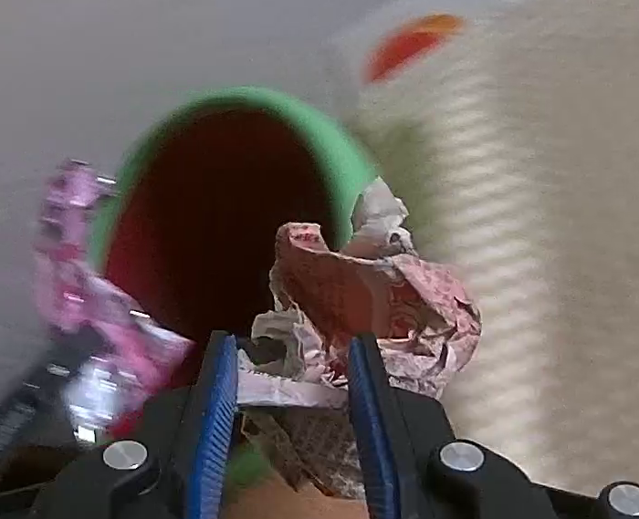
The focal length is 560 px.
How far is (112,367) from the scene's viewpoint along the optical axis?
0.868ft

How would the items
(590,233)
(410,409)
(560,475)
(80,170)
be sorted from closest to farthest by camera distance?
(410,409) < (560,475) < (590,233) < (80,170)

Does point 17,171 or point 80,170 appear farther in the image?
point 17,171

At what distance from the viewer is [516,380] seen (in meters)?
0.21

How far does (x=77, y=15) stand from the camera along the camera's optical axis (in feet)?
1.42

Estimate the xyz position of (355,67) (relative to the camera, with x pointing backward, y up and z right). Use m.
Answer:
(-0.326, 0.116, 0.023)

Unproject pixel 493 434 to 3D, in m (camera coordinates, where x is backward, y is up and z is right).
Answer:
(-0.200, -0.067, 0.066)

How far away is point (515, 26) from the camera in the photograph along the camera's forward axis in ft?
0.88

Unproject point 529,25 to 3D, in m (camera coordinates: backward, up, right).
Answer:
(-0.265, 0.121, 0.113)

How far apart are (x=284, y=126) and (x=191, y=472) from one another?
24.5cm

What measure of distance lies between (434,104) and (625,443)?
186mm

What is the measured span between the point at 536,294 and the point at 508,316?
0.057 ft

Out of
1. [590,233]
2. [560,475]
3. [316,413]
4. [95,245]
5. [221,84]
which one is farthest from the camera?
[221,84]

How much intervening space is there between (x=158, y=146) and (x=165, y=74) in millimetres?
198

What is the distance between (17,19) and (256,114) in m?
0.27

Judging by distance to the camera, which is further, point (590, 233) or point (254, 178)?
point (254, 178)

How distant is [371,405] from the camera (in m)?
0.10

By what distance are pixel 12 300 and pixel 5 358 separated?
0.315ft

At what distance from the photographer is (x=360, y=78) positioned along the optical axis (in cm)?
32.1

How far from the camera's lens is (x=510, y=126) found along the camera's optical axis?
254 mm

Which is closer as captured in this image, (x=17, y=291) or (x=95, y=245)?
(x=95, y=245)

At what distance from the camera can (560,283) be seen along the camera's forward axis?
223 millimetres

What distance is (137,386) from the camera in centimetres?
27.1
